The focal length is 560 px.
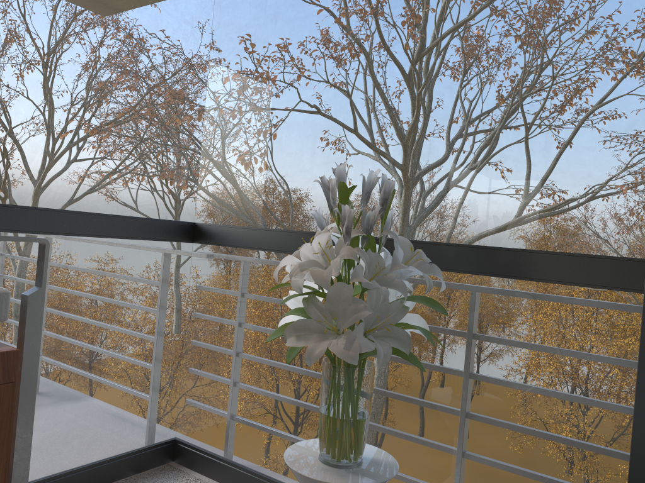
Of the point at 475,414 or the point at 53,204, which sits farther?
the point at 475,414

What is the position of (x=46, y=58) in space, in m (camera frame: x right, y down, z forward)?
(-9.40, -6.05, 19.06)

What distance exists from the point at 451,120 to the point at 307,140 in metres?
11.1

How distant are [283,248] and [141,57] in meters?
3.45

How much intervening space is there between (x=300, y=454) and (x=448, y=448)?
159 inches

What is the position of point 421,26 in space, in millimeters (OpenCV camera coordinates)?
(2374, -5013, 13364)

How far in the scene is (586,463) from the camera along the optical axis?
147ft

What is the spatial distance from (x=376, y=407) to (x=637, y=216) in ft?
27.3

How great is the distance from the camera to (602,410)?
150ft

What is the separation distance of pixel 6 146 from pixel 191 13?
2134 millimetres

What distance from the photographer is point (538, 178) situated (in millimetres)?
3479

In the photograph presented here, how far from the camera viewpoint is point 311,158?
465 cm

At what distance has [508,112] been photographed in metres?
13.5

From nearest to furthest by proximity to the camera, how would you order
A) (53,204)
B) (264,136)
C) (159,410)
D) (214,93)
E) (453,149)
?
1. (53,204)
2. (264,136)
3. (214,93)
4. (453,149)
5. (159,410)

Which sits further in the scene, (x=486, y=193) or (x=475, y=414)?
(x=486, y=193)

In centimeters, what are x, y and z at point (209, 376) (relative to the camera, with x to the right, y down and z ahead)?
(-144, 180, 713)

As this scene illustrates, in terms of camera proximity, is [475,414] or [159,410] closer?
[475,414]

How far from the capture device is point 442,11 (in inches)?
599

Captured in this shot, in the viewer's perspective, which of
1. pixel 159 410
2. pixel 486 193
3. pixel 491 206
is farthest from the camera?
pixel 159 410

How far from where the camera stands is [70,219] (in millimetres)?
2040

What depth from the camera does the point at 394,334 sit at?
1385mm

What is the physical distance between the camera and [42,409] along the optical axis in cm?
650

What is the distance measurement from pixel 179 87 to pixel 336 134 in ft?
5.49
